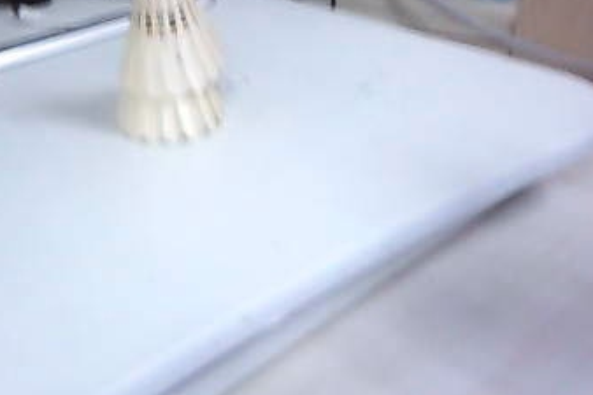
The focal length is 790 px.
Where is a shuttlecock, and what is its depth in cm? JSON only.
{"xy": [172, 60], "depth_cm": 41.9}
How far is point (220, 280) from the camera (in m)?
0.331
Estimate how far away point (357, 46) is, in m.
0.545
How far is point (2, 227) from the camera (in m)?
0.370
